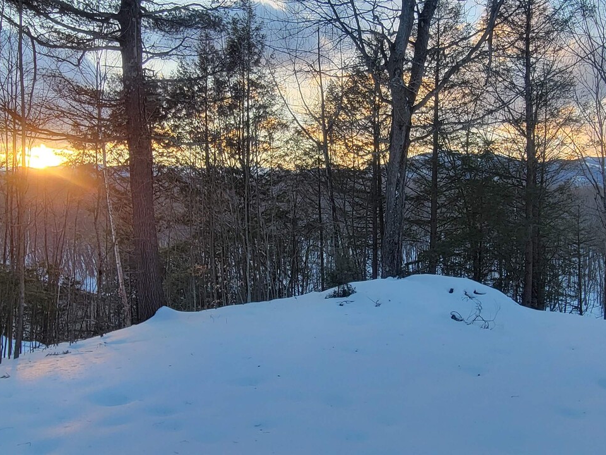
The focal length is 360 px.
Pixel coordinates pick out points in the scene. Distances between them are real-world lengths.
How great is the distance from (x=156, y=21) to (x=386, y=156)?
876 cm

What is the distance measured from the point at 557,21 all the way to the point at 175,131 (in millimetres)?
10260

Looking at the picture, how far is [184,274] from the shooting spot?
37.8 feet

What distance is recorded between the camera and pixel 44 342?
21.7 feet

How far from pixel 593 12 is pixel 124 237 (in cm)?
1392

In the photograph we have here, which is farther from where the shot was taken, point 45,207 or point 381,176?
point 381,176

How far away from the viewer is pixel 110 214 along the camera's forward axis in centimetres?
999

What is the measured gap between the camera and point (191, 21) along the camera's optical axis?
22.1 feet

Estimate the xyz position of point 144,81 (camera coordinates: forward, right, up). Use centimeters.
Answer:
(659, -271, 253)

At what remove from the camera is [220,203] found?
11114mm

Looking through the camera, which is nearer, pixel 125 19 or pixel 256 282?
pixel 125 19

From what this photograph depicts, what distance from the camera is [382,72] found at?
6.81 metres

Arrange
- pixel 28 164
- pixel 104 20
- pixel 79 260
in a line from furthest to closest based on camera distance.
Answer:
1. pixel 79 260
2. pixel 104 20
3. pixel 28 164

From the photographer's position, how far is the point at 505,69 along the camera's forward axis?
10273 millimetres

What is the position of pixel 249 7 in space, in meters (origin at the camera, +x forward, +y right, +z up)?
(7.43, -1.04, 4.42)

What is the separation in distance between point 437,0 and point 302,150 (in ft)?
24.5

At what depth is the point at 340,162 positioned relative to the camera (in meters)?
13.9

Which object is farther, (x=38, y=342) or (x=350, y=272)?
(x=350, y=272)

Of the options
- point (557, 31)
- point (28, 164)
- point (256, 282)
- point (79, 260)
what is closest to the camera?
point (28, 164)

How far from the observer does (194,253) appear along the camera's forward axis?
11753 millimetres

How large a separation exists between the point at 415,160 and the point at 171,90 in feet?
29.2

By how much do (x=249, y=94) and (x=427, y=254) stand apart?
760 centimetres

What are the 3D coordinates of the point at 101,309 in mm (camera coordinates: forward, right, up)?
(11135, -5773, -2389)
